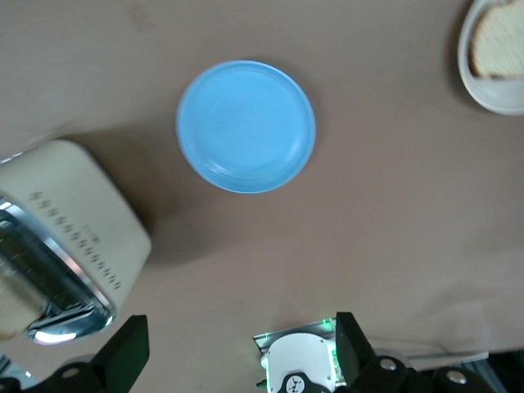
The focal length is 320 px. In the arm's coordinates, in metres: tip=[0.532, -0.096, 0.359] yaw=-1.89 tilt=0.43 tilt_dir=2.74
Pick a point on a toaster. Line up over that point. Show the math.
Toaster: at (75, 241)
Going straight down, the gripper lands at: (264, 124)
Gap right in the image ~ -0.237 m
Gap up in the image ~ -0.104 m
Image right, in the arm's axes = (cos(yaw), sin(yaw)) = (cos(-1.89), sin(-1.89)) = (-0.314, -0.949)
Image up, in the arm's axes = (-sin(yaw), cos(yaw)) = (0.949, -0.314)
Move = gap right * image right + gap up * image up = -0.237 * (-0.314, -0.949) + (-0.104) * (0.949, -0.314) = (-0.024, 0.258) m
Target = tip + move = (0.532, -0.096) + (-0.024, 0.258) = (0.508, 0.162) m
Distance to move = sqrt((-0.024)**2 + 0.258**2) = 0.259 m
Lined up to begin with (within 0.02 m)? 0.259 >= 0.02, so no
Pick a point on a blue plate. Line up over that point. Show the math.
Blue plate: at (246, 119)
Going straight down, the gripper lands at: (264, 124)
Gap right in the image ~ -0.026 m
Gap up in the image ~ 0.008 m
Image right, in the arm's axes = (cos(yaw), sin(yaw)) = (cos(-1.89), sin(-1.89)) = (-0.314, -0.949)
Image up, in the arm's axes = (-sin(yaw), cos(yaw)) = (0.949, -0.314)
Move = gap right * image right + gap up * image up = -0.026 * (-0.314, -0.949) + 0.008 * (0.949, -0.314) = (0.016, 0.022) m
Target = tip + move = (0.532, -0.096) + (0.016, 0.022) = (0.548, -0.074) m
Distance to move = sqrt(0.016**2 + 0.022**2) = 0.027 m
Lined up to begin with (within 0.02 m)? 0.027 >= 0.02, so no
